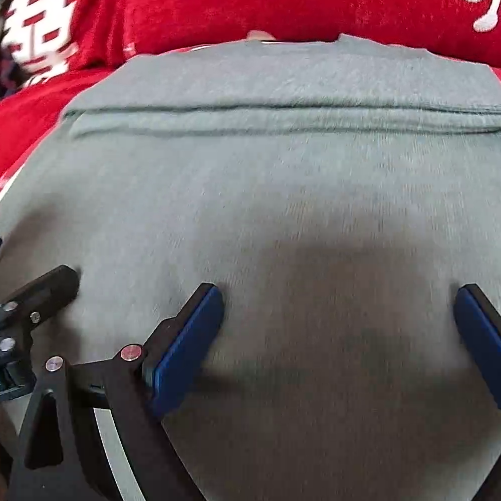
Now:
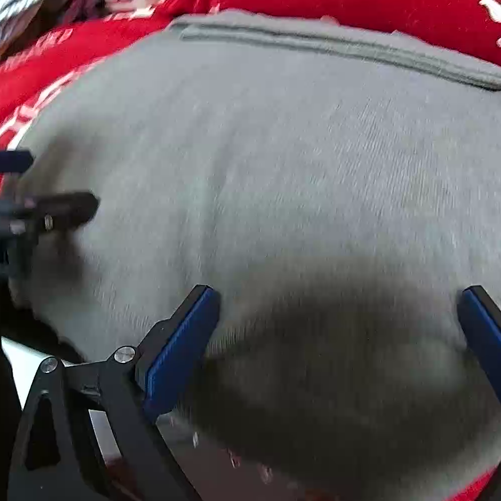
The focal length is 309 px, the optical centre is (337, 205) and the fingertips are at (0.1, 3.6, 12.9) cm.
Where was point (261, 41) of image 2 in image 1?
[161, 130]
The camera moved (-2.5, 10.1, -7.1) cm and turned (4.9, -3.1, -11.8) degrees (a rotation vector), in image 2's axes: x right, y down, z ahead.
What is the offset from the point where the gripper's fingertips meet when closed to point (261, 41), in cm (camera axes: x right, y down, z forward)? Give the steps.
Same point in image 1: (161, 130)
Lens distortion: too large to triangulate
Estimated depth ≈ 26.3 cm
Right of the camera ≈ -7.4 cm
Down from the camera ≈ -15.9 cm
From the fingertips = (right, down, depth) - fingertips = (-7.4, -15.9, 26.3) - (0.1, 3.6, 12.9) = (-7.5, -19.5, 13.4) cm
Between the fingers? no
